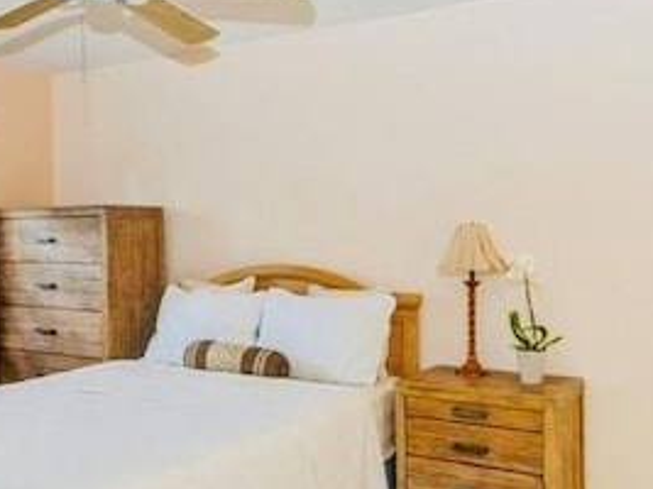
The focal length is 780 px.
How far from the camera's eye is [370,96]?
12.3 feet

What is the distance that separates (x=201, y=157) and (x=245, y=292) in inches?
35.6

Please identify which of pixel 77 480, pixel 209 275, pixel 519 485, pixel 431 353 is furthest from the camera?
pixel 209 275

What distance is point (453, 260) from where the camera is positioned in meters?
3.28

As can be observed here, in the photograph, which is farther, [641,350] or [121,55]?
[121,55]

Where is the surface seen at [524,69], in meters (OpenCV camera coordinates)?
(0.85, -0.75, 3.36)

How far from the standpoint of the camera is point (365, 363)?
3.30m

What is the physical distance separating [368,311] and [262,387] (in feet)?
1.88

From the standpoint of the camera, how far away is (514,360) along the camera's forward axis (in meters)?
3.40

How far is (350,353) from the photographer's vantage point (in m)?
3.31

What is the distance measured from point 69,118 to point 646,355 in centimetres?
365

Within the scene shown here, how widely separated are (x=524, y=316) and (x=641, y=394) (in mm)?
557

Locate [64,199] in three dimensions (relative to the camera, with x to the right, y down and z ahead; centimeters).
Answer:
(-169, -29, 498)

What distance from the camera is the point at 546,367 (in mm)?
3323

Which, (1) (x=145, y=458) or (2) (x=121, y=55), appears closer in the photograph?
(1) (x=145, y=458)

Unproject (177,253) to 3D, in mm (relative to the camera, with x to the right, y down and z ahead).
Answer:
(-860, 51, 4451)

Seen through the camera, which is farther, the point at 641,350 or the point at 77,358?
the point at 77,358

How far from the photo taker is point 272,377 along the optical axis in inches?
131

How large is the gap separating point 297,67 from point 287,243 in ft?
2.98

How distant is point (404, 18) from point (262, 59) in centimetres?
84

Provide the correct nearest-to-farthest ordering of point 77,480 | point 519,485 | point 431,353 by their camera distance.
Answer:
point 77,480
point 519,485
point 431,353

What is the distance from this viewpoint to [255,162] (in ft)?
13.6

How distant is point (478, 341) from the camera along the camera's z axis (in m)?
3.48
